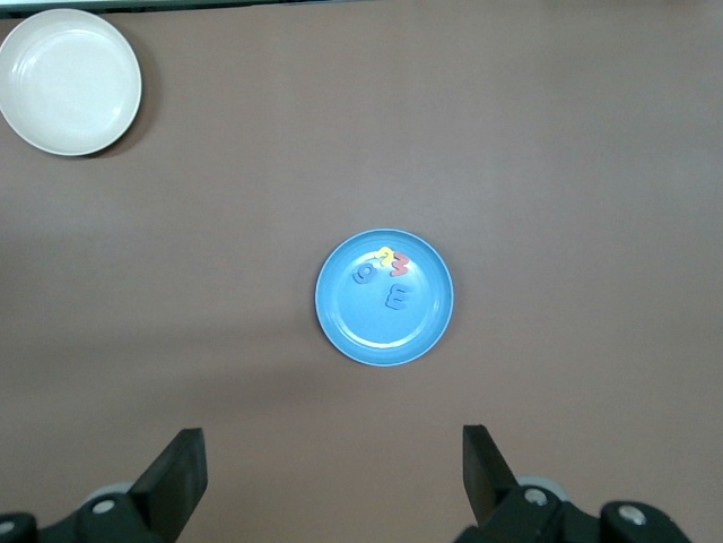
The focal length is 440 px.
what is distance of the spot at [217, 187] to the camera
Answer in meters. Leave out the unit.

0.634

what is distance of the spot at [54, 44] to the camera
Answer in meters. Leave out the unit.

0.608

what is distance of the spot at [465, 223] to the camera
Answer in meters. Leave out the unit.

0.648

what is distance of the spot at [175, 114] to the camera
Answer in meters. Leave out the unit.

0.627

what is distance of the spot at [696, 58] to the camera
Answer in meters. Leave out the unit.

0.648

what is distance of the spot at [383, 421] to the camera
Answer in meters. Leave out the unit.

0.656

